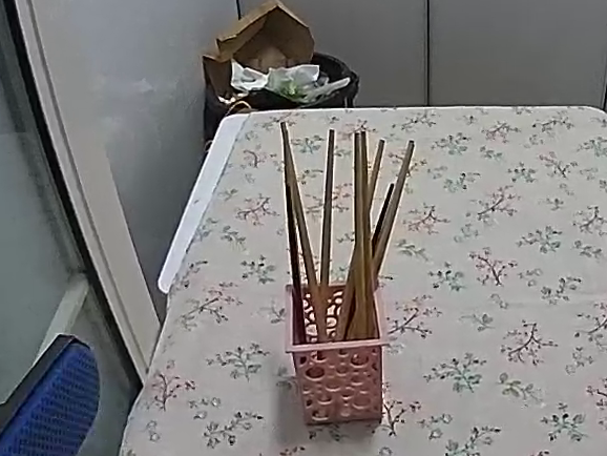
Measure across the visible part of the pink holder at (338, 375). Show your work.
Real span ≈ 7.0 cm
Opposite edges: (291, 356), (382, 353)
Apparent span = √((382 − 291)² + (356 − 353)²) = 91 px
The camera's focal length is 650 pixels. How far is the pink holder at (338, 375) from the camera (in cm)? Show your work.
Depth = focal length × real span / apparent span = 650 × 7.0 / 91 = 50.0 cm
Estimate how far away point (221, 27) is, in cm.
122.6
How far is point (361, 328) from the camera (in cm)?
51.2
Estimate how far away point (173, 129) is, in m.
1.01
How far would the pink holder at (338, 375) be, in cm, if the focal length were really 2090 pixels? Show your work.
Depth = focal length × real span / apparent span = 2090 × 7.0 / 91 = 160.8 cm
